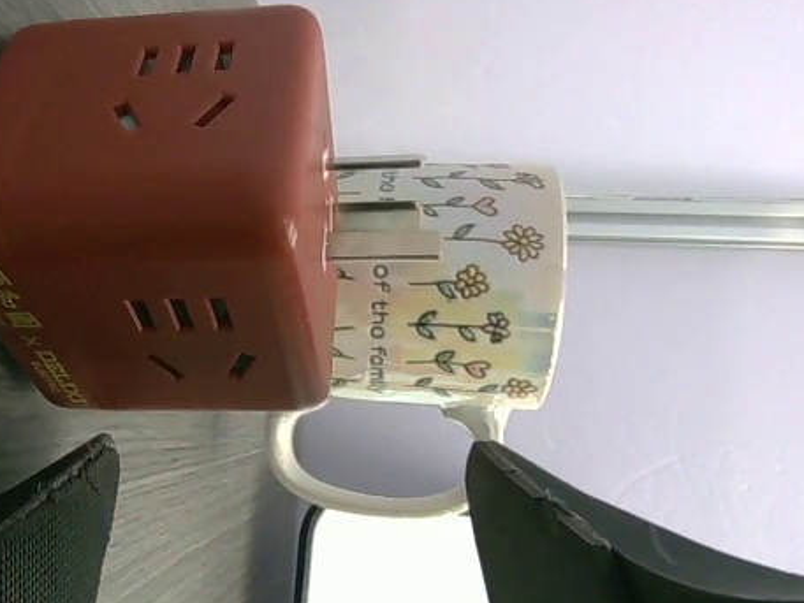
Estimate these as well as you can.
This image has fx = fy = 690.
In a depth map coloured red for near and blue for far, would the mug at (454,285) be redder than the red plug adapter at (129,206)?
no
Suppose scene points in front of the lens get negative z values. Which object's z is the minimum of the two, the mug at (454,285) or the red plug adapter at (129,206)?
the mug
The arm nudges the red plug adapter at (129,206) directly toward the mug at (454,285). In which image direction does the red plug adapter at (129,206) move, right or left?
right
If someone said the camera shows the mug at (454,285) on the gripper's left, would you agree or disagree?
disagree
